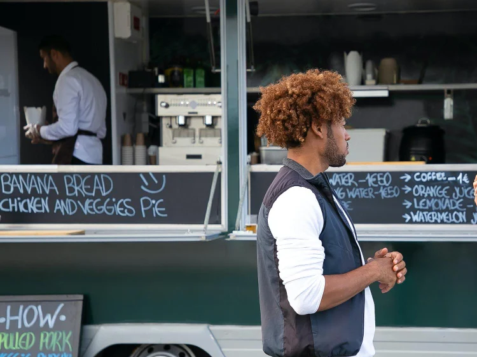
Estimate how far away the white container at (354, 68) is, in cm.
640.6
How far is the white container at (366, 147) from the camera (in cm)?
561.7
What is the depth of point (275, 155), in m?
5.051
